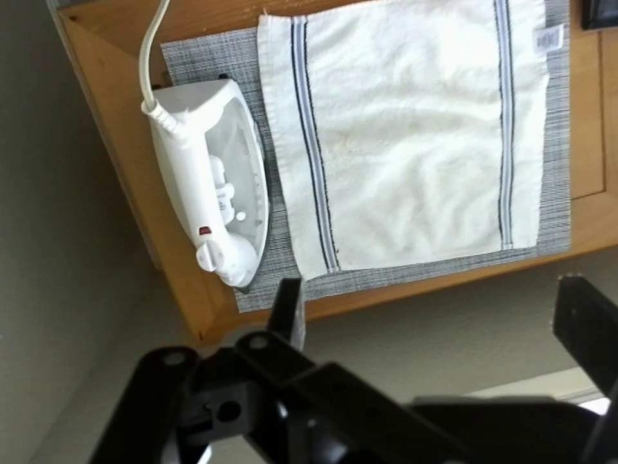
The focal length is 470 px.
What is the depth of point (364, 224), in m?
0.584
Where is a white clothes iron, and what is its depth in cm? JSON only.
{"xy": [203, 129], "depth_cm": 42.5}
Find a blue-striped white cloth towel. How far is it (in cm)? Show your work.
Position in the image: (404, 79)
Opposite edges: (275, 148), (545, 112)
Apparent size = √((545 - 275)² + (148 - 112)²) = 272 px
Physical size ≈ 31.8 cm
Distance = focal length · physical size / apparent size = 470 · 31.8 / 272 = 54.9 cm
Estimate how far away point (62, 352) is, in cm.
74.6
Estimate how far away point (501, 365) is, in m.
0.602
